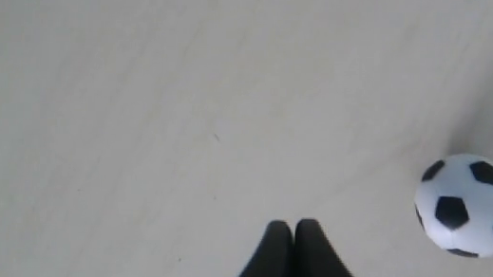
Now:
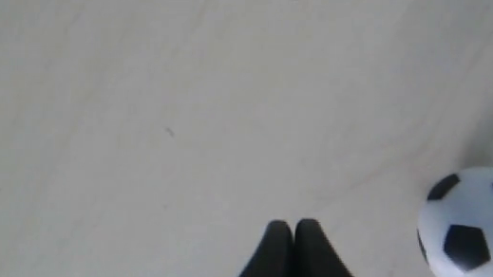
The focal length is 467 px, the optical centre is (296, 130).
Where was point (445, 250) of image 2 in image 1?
[436, 216]
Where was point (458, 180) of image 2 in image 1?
[444, 164]
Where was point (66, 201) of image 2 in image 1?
[132, 197]
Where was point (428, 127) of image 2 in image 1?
[420, 125]
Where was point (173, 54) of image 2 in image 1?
[217, 76]
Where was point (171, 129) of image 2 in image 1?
[216, 135]
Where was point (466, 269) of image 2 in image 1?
[453, 229]
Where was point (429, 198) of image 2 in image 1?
[423, 179]
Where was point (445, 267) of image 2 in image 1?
[437, 229]
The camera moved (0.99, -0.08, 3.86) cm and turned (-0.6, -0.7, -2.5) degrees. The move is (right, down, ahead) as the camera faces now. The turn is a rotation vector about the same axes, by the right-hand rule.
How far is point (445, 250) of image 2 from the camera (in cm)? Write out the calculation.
Same point in image 1: (436, 216)
Lens distortion: small
Corrected for the turn = (436, 216) rotated by (0.6, 0.7, 2.5) degrees = (438, 217)
Parallax in y = 217 − 250 = -33 px
Pixels from centre = 217 − 130 = 87 px
Depth = (focal length × move down − pixels from centre × move ahead) / parallax = (467 × (-0.08) − 87 × 3.86) / (-33) = (-37.36 − 335.82) / (-33) = -373.18 / (-33) = 11.3 cm
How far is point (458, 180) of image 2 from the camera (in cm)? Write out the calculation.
Same point in image 1: (444, 164)
Lens distortion: small
Corrected for the turn = (444, 164) rotated by (0.6, 0.7, 2.5) degrees = (449, 166)
Parallax in y = 166 − 180 = -14 px
Pixels from centre = 166 − 130 = 36 px
Depth = (focal length × move down − pixels from centre × move ahead) / parallax = (467 × (-0.08) − 36 × 3.86) / (-14) = (-37.36 − 138.96) / (-14) = -176.32 / (-14) = 12.6 cm
